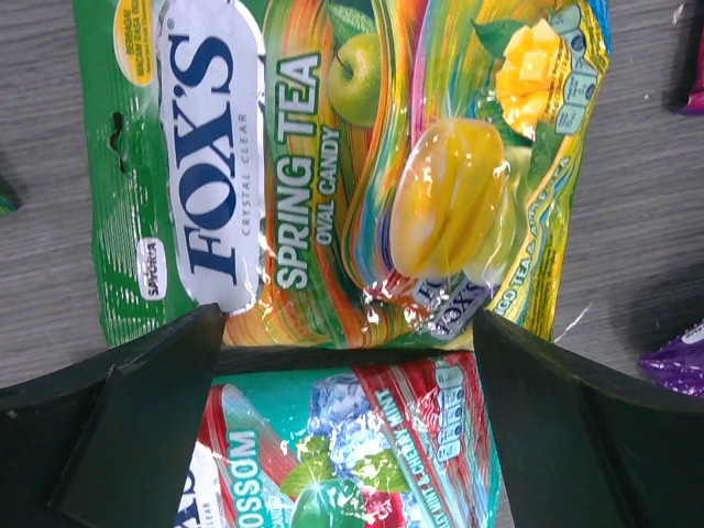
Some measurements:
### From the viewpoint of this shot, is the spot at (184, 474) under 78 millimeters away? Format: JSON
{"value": false}

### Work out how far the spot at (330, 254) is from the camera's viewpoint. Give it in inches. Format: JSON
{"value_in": 5.5}

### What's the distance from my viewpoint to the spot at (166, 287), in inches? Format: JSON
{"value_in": 6.0}

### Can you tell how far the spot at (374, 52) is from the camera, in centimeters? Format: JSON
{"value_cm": 11.7}

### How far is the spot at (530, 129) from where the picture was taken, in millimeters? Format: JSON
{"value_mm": 126}

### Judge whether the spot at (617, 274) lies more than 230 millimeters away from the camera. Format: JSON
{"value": false}

